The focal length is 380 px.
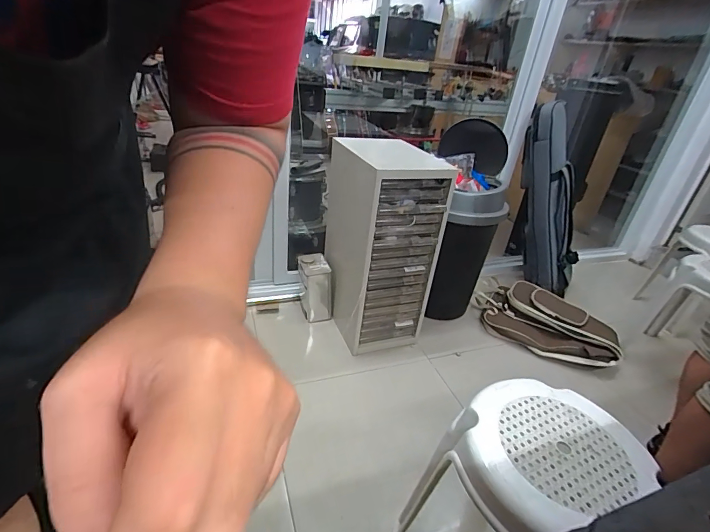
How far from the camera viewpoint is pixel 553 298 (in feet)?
5.29

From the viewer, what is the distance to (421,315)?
1.44m

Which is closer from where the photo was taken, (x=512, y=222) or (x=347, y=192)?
(x=347, y=192)

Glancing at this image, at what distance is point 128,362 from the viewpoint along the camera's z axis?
141mm

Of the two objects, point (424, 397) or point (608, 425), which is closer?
point (608, 425)

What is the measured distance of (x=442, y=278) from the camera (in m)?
1.63

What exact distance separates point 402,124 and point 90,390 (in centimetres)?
198.1

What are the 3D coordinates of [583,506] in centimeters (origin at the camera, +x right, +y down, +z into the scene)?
(33.7, 35.5, 55.2)

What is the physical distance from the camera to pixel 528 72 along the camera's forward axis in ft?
5.17

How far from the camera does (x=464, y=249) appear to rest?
5.210 ft

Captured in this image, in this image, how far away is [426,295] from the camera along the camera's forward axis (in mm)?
1390

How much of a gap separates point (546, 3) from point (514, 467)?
167.9 cm

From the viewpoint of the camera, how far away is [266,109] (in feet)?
1.08

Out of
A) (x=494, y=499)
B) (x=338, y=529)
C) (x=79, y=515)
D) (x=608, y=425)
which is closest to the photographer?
(x=79, y=515)

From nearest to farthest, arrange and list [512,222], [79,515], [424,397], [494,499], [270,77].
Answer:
1. [79,515]
2. [270,77]
3. [494,499]
4. [424,397]
5. [512,222]

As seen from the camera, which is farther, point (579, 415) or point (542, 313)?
point (542, 313)

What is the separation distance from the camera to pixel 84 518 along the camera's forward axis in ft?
0.39

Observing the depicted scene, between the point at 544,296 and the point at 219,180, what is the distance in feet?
5.50

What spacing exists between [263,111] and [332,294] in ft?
3.91

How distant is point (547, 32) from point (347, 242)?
1140mm

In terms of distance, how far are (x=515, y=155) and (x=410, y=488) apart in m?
1.40

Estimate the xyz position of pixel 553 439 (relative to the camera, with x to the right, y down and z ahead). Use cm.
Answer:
(34.2, 29.8, 64.6)

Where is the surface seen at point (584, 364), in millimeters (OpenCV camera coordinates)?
(871, 375, 1426)
